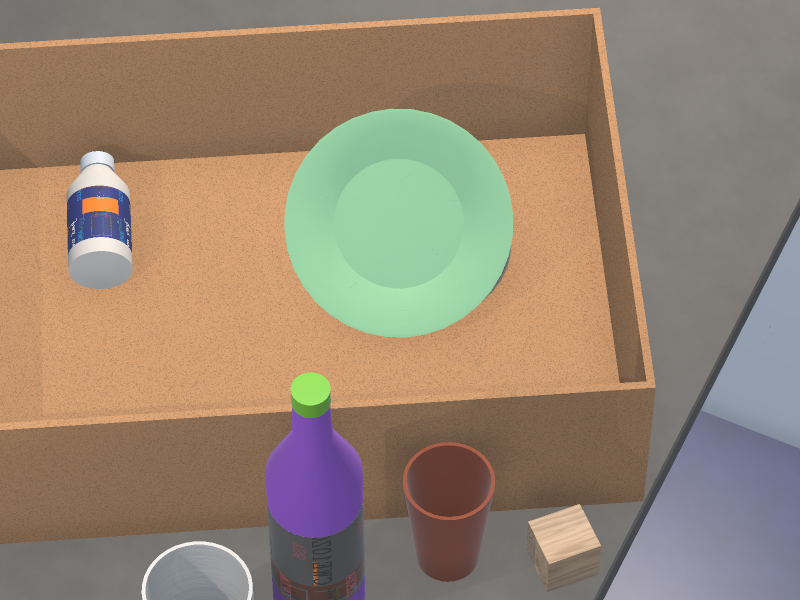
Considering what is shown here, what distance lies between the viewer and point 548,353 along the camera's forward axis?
2891 millimetres

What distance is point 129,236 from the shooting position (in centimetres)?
292.0

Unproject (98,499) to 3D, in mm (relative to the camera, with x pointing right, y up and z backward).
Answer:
(-247, -164, -2739)

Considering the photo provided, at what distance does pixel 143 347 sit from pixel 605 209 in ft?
1.372

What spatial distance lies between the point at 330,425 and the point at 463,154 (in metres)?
0.428

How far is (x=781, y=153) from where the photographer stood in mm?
3023

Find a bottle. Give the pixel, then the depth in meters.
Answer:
(315, 503), 2.577 meters

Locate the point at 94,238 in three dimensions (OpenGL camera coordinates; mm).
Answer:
(-265, 53, -2895)

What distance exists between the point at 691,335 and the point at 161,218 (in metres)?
0.483

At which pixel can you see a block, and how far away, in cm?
(563, 547), 272.8 cm

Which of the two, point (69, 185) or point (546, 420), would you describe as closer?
point (546, 420)

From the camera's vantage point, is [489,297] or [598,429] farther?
[489,297]

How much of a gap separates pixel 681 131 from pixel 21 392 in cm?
64.8

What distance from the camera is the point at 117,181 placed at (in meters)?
2.940

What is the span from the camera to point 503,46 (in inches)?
115.10

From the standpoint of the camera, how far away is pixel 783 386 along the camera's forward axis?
384.0cm

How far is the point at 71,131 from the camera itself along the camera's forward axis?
2.973m

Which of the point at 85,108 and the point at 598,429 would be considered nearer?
the point at 598,429

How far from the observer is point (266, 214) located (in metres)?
2.980
